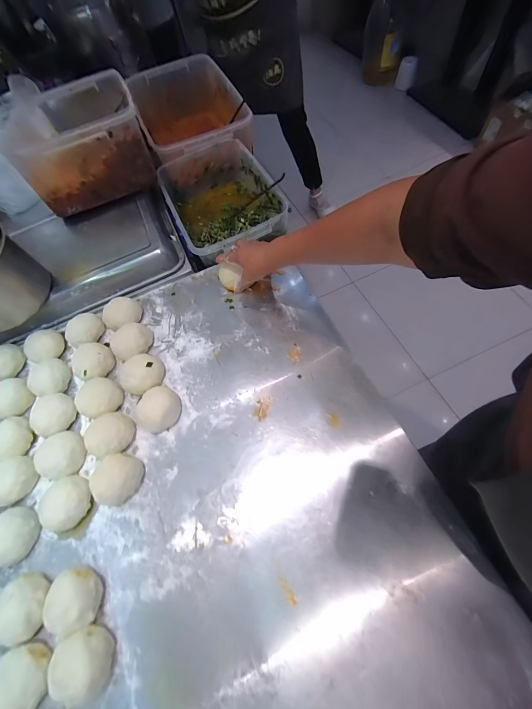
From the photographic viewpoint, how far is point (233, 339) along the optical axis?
23.22 inches

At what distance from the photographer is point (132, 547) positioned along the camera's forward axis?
1.474 feet

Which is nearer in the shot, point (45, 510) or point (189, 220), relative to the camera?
point (45, 510)

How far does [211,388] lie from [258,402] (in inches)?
3.56

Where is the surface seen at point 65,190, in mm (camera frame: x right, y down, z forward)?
(-440, -361, 664)

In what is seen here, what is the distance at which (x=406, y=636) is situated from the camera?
1.218 feet

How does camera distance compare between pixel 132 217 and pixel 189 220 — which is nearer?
pixel 132 217

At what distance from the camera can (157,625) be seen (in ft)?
1.321

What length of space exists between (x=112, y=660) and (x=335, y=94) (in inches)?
98.59

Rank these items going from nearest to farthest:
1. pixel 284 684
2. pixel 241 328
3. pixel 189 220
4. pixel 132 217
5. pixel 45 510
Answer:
pixel 284 684
pixel 45 510
pixel 241 328
pixel 132 217
pixel 189 220

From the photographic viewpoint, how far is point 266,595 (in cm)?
40.5

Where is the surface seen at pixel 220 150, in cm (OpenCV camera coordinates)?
(-12.2, -54.8, 81.1)

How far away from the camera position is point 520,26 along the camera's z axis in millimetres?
1418

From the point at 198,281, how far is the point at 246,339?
185 mm

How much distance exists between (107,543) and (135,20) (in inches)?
67.45

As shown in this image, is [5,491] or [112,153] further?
[112,153]

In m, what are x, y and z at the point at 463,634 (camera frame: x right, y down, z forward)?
(0.241, 0.341, 0.368)

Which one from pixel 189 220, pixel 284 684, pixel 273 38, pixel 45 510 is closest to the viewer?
pixel 284 684

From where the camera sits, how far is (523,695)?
34.0cm

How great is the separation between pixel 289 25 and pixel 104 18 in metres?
0.685

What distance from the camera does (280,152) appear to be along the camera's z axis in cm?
145.2

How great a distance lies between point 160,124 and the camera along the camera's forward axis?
1048 millimetres

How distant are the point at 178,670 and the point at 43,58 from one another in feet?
6.751
